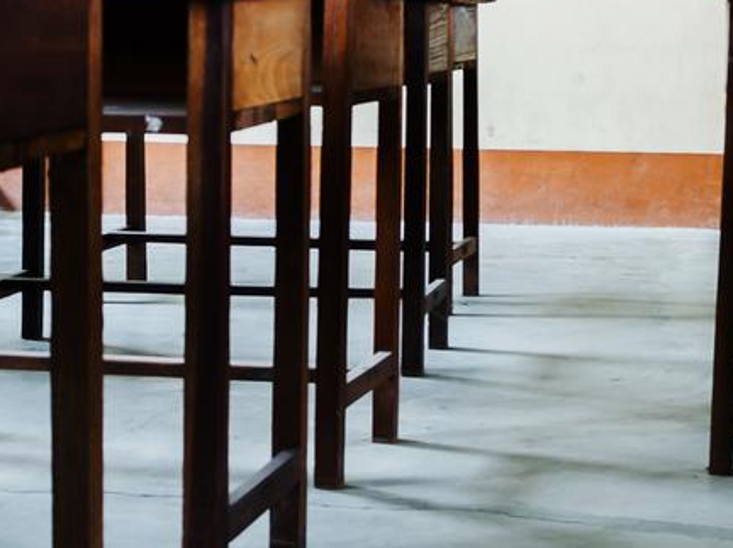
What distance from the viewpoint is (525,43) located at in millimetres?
6113

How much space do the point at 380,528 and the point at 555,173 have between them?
387 centimetres

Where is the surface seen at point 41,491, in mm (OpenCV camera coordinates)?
(-474, 317, 2522)

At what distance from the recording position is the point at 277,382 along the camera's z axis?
2.19m

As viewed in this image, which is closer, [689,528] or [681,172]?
[689,528]

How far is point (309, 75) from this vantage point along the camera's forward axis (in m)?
2.19

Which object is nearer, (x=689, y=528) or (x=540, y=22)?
(x=689, y=528)

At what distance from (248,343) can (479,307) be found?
0.78m

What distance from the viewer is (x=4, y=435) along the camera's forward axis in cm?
289

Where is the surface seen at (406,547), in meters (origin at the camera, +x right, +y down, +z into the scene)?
(0.05, 0.36, 2.28)

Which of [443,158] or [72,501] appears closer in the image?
[72,501]

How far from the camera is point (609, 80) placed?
239 inches

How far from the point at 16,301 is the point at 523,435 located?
6.10 ft

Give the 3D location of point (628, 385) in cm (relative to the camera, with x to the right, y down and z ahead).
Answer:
(52, 22, 343)

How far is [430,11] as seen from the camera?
11.1 ft

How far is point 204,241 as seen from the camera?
74.6 inches

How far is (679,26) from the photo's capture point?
6.03 metres

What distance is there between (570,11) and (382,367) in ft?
11.3

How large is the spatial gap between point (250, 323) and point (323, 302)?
5.22 feet

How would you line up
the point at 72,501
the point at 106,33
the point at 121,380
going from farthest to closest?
the point at 121,380 > the point at 106,33 > the point at 72,501

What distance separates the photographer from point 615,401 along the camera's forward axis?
328 cm

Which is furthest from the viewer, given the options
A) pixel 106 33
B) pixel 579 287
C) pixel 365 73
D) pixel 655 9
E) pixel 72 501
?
pixel 655 9

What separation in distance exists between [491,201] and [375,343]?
324 centimetres
